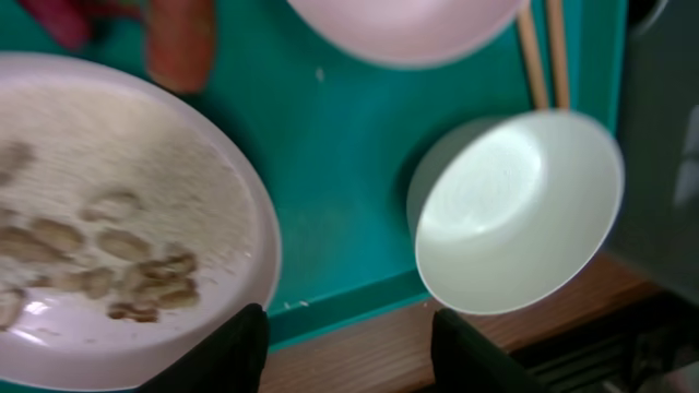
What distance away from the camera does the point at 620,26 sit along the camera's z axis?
0.192 meters

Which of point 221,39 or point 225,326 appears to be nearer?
point 225,326

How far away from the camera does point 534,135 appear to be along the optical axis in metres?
0.210

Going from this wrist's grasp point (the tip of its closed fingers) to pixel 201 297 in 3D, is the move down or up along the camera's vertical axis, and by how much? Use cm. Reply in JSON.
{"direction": "down", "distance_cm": 2.7}

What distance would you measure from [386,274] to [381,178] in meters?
0.070

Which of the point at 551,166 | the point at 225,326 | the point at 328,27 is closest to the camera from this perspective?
the point at 225,326

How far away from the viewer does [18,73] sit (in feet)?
0.466

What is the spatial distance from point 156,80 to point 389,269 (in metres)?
0.171

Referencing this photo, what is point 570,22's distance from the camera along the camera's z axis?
0.198 m

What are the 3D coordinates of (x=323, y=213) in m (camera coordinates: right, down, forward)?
(-0.016, 0.010, 0.213)

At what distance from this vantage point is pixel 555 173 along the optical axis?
0.216 meters

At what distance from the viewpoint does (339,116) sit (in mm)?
192

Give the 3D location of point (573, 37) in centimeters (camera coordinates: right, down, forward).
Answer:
(12.9, -9.2, 20.2)

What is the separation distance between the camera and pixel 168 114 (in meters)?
0.161

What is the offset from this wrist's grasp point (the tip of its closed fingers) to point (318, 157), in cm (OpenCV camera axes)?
(-1.7, -5.6, 10.4)

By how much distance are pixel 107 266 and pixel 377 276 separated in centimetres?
15.8

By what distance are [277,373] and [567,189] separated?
235mm

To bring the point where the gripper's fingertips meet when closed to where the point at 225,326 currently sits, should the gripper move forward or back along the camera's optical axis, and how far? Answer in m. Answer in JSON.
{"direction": "back", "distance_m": 0.017}

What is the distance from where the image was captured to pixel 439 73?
19.4cm

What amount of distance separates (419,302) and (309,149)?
0.475ft

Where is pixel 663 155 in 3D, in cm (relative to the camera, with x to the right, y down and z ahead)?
(18.0, -2.4, 20.1)

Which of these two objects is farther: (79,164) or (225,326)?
(79,164)

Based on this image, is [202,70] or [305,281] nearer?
[202,70]

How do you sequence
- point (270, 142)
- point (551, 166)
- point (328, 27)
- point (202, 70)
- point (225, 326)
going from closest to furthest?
point (225, 326), point (328, 27), point (202, 70), point (270, 142), point (551, 166)

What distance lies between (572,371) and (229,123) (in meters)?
0.337

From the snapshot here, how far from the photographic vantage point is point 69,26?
5.20 inches

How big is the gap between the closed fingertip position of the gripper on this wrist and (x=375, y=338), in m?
0.190
